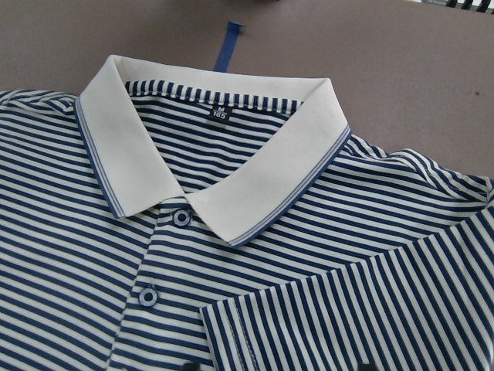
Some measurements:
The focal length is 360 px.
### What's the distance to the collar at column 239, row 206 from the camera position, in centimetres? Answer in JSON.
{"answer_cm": 22.5}

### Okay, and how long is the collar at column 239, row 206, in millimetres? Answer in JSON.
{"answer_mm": 162}

